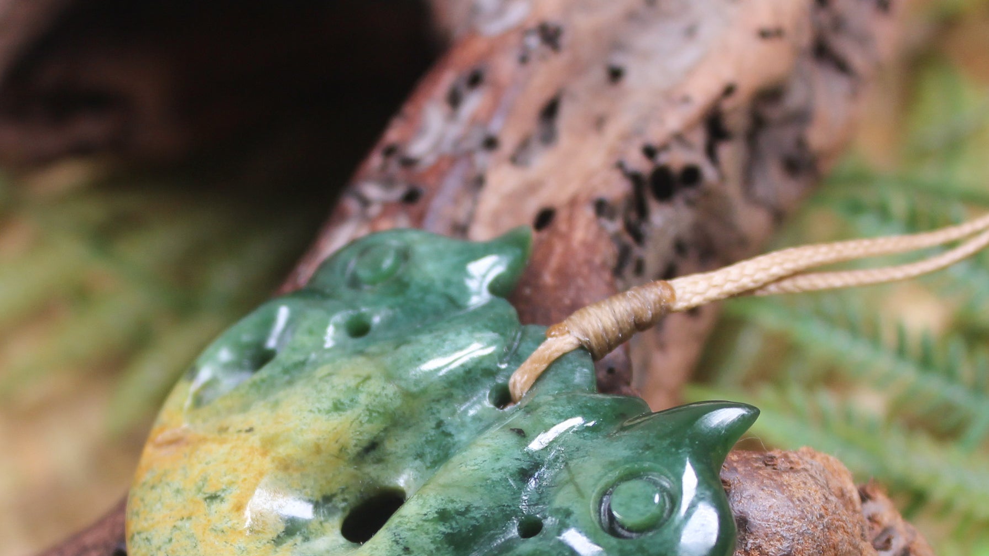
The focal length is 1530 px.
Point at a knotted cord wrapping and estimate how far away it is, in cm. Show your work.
Pixel: (597, 329)
Edges: (510, 377), (672, 288)
Apparent size = sqrt((672 - 510)**2 + (377 - 288)**2) = 185 px
Physical size ~ 1.5 cm
Distance = focal length * physical size / apparent size = 1530 * 1.5 / 185 = 12.4 cm
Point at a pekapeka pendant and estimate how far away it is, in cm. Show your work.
Pixel: (414, 494)
Edges: (131, 508), (719, 481)
Apparent size = sqrt((719 - 131)**2 + (508 - 481)**2) = 589 px
Physical size ~ 4.5 cm
Distance = focal length * physical size / apparent size = 1530 * 4.5 / 589 = 11.7 cm
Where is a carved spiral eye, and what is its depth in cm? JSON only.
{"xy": [636, 506], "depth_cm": 11.0}
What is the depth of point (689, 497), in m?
0.11
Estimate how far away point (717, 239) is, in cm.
16.0
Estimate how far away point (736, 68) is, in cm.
15.5
